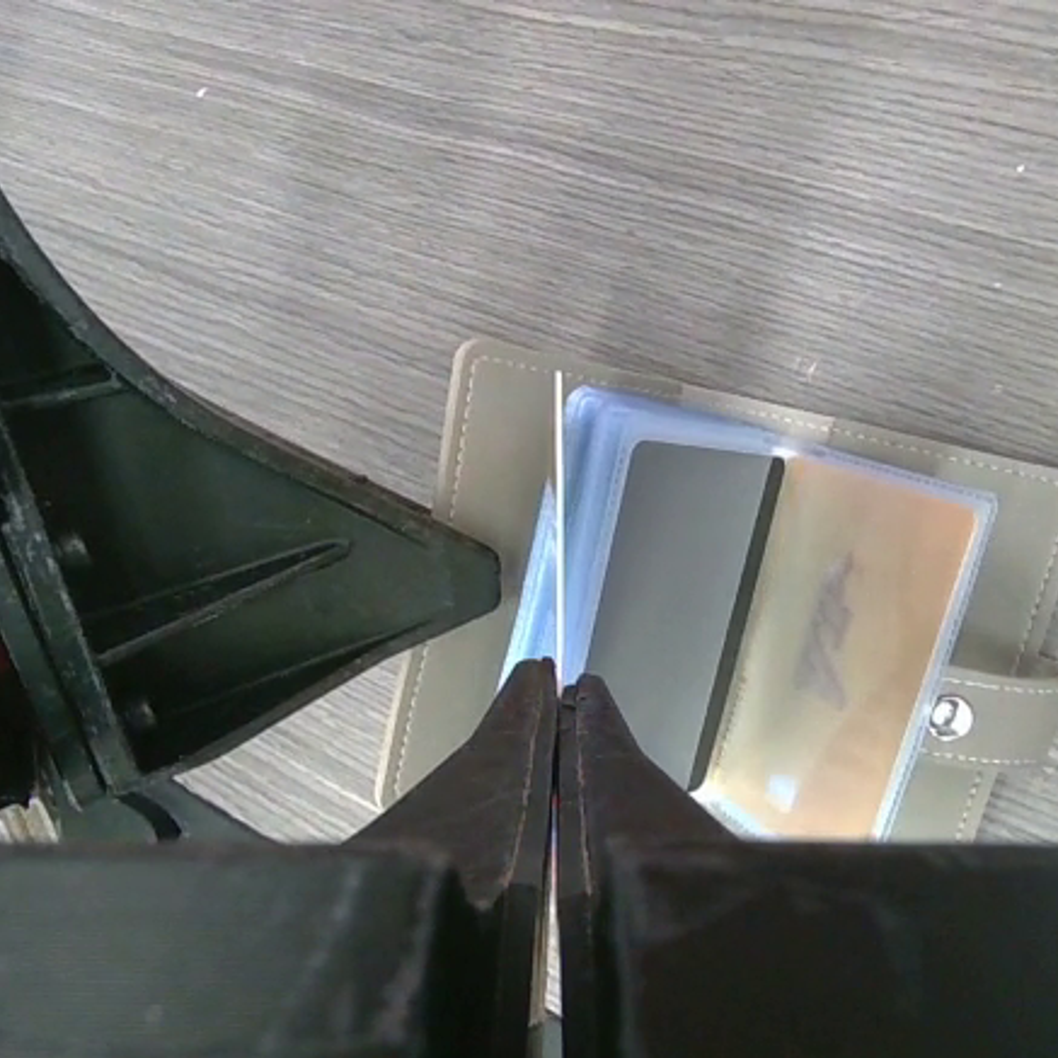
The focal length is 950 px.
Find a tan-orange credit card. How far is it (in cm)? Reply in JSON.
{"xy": [870, 550], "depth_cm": 18.7}
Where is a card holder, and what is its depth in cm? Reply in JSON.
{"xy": [998, 703], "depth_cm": 20.3}
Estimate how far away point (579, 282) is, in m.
0.252
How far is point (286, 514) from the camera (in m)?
0.164
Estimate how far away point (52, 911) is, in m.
0.033
